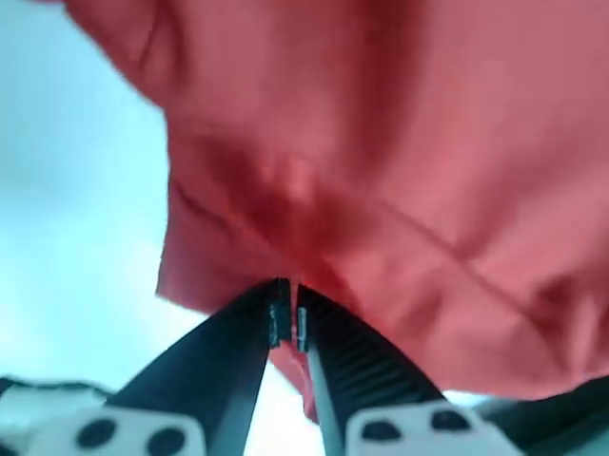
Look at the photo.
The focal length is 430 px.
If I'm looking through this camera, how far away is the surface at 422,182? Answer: 11.7 cm
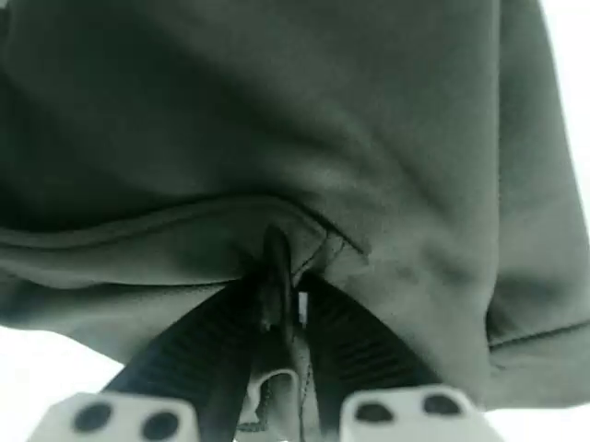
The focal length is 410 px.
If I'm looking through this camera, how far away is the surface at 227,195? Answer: 12.5 cm
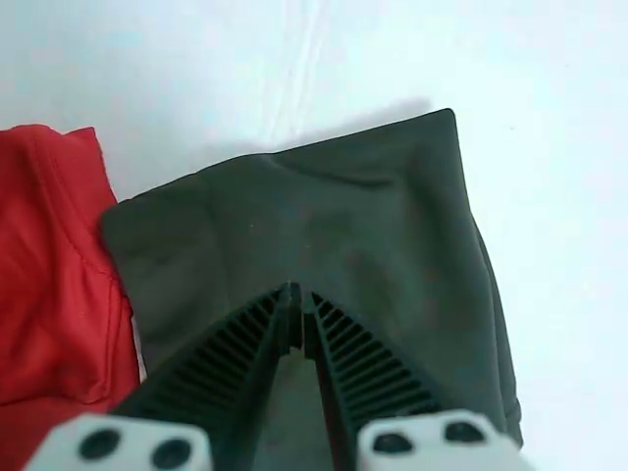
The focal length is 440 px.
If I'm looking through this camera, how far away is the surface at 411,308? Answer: 19.8 cm
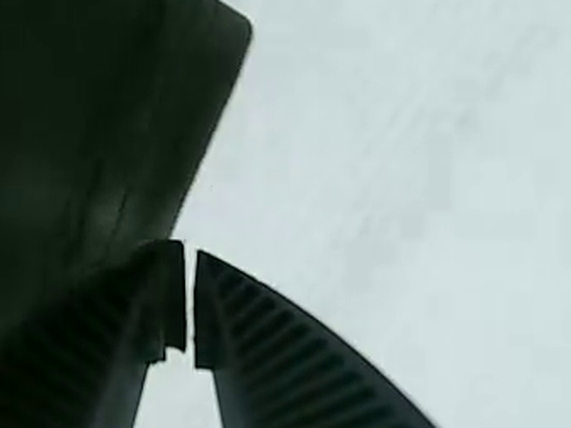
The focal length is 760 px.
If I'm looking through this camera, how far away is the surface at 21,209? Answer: 14.7 cm
